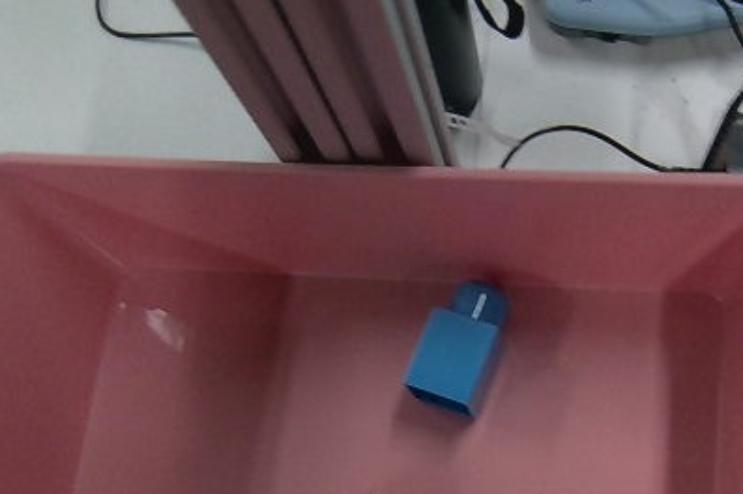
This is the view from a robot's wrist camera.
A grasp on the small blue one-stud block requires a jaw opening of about 3.4 cm.
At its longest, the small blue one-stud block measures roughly 5.9 cm.
